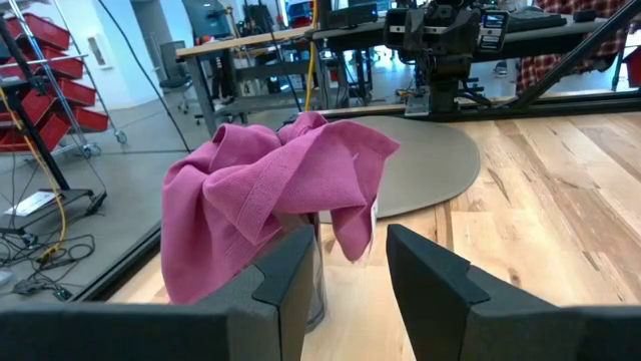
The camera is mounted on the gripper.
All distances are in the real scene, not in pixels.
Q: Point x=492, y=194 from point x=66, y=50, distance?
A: 4.43 metres.
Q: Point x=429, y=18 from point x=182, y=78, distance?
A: 4.90 metres.
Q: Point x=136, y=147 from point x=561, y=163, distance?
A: 3.96 metres.
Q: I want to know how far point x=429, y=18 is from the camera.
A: 0.49 metres.
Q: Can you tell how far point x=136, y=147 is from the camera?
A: 3.57 metres.
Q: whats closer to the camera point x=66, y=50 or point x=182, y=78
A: Point x=66, y=50.
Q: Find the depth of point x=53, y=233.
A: 2.32 metres.
